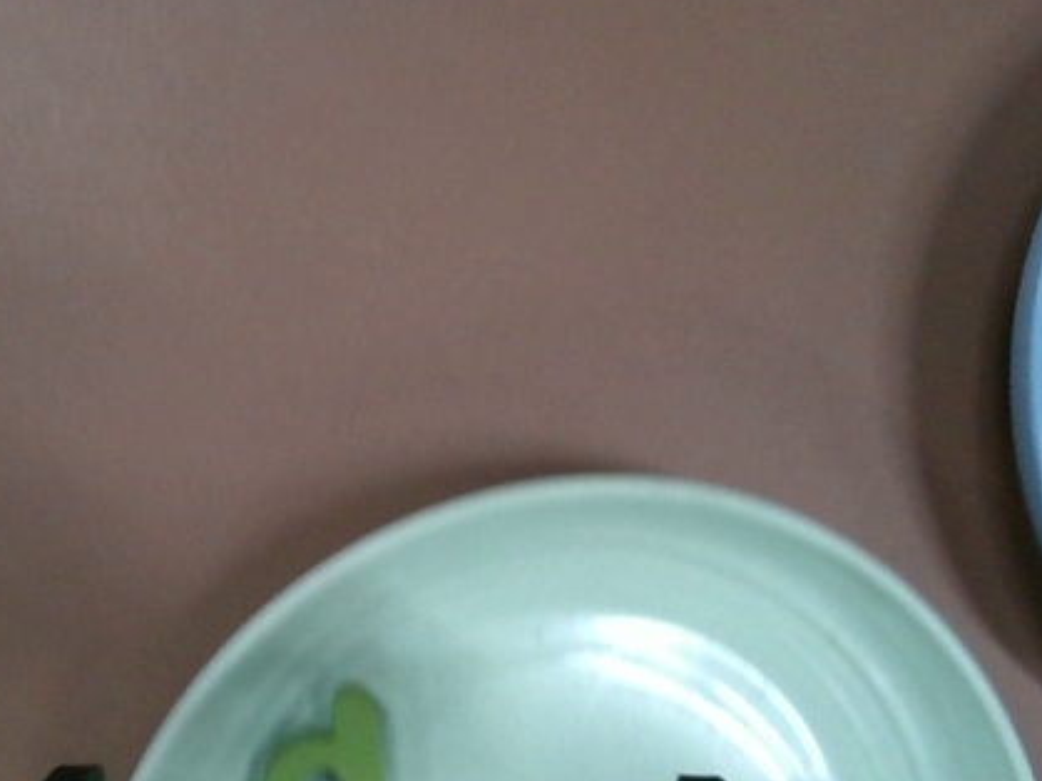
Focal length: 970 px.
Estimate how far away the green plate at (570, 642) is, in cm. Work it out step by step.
Real size: about 17.7 cm
Edges: (145, 759), (1023, 759)
Size in the image = 1023 - 145 = 878 px
Depth = focal length * real size / size in the image = 970 * 17.7 / 878 = 19.6 cm
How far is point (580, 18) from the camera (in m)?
0.209
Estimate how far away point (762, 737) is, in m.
0.215
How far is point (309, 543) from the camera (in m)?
0.204
